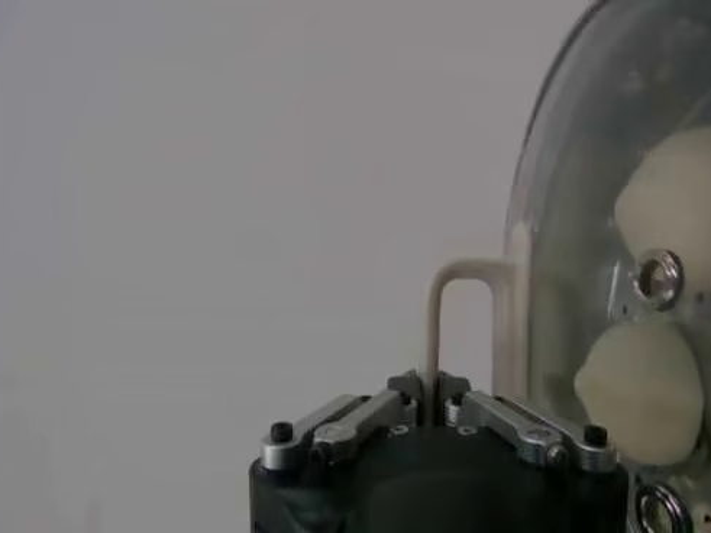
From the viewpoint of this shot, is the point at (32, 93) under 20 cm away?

no

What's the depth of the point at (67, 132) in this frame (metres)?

0.586 m

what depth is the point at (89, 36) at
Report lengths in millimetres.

590 mm

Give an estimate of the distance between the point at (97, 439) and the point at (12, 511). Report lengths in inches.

4.9 in

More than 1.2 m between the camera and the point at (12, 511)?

no

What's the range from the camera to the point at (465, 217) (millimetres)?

554 mm

